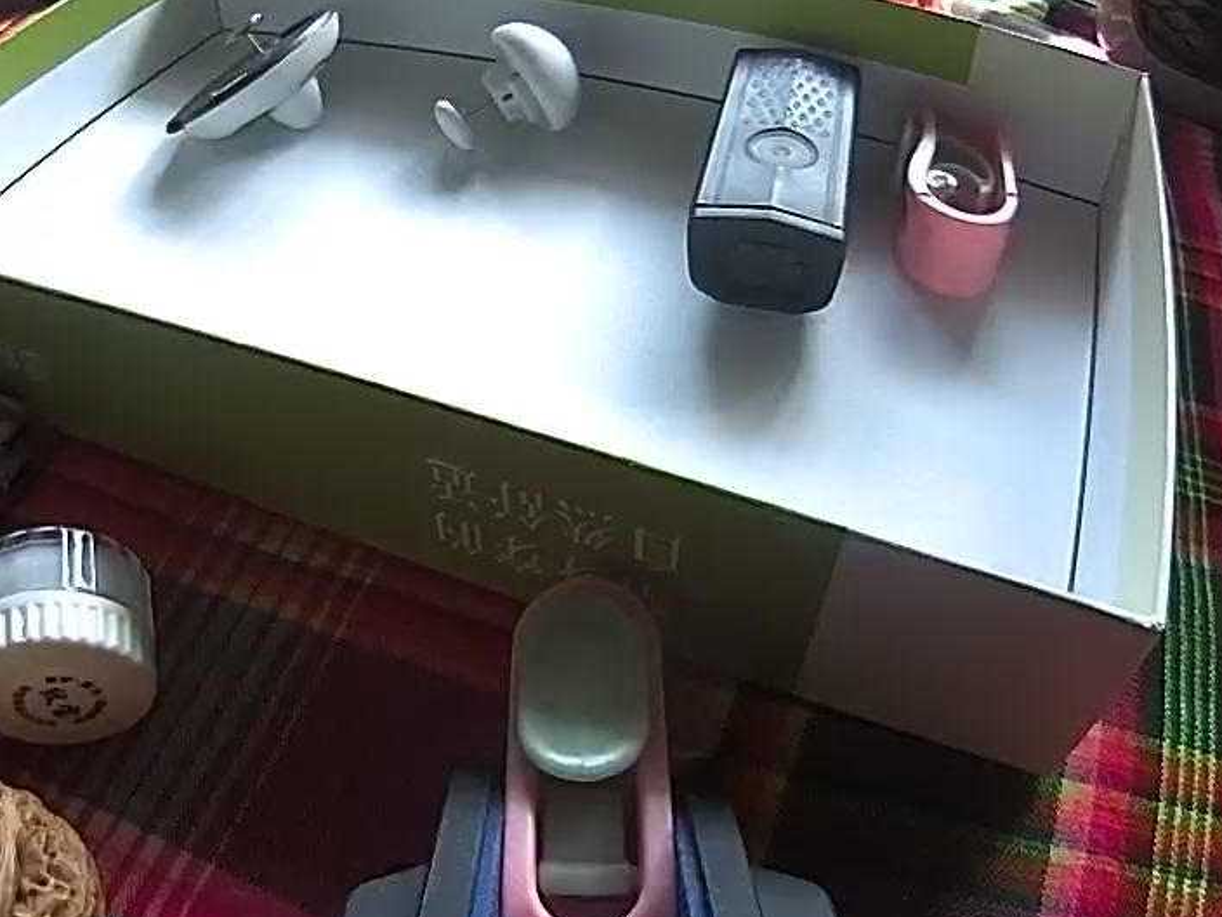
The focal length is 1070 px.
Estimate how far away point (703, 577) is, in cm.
12.5
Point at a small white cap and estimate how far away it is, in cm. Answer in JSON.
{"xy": [56, 655], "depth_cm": 11.9}
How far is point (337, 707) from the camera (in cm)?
14.0
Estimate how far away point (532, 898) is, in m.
0.10
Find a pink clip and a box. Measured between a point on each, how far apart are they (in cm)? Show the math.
Pink clip: at (585, 749), depth ≈ 11.1 cm
Box: at (846, 568), depth ≈ 11.3 cm
Gap across the image ≈ 3.4 cm
Depth gap = 11.3 − 11.1 = 0.2 cm
Total distance = √(gap across the image² + depth gap²) = √(3.4² + 0.2²) = 3.4 cm
